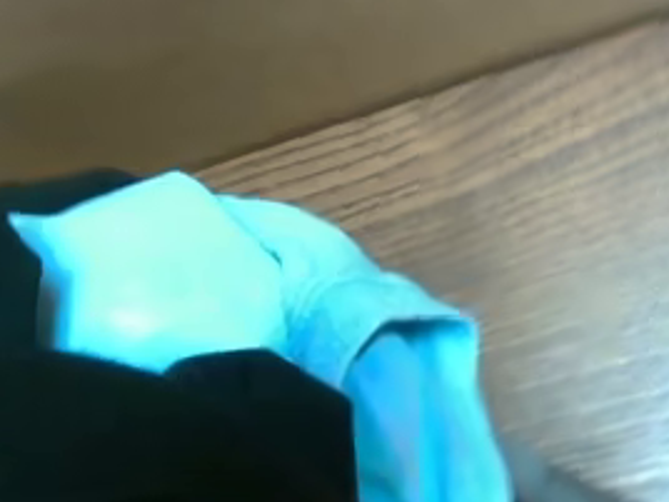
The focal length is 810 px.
Question: what depth is pixel [215, 258] at
Report lengths in cm. Reply in plain English.
Answer: It's 19.4 cm away.

Question: what's the real distance pixel [111, 495] to the light blue shirt at [153, 288]
Report lengths in cm. Reply in plain English.
Answer: I get 8.4 cm.

Question: What's the camera depth reading for the light blue shirt at [153, 288] (cm)? Reply in plain English.
Answer: It's 18.4 cm away.

Question: Where along the depth axis is pixel [146, 196], counting from the camera (cm)? Reply in plain English.
Answer: The depth is 20.9 cm.

Question: Compute the depth of pixel [111, 495] in camera coordinates. Report lengths in cm. Reply in plain English.
Answer: Roughly 10.4 cm from the viewpoint.

Question: I need to know if pixel [378, 201] is closer than 56 cm to the camera.
Answer: Yes.

Question: what is distance of pixel [582, 265] to the camera
Report lengths in cm. Reply in plain English.
Answer: That's 30.1 cm.

Question: Roughly how much farther back than pixel [106, 450] is pixel [76, 328] (cm)? Reply in plain English.
Answer: My estimate is 6.4 cm.

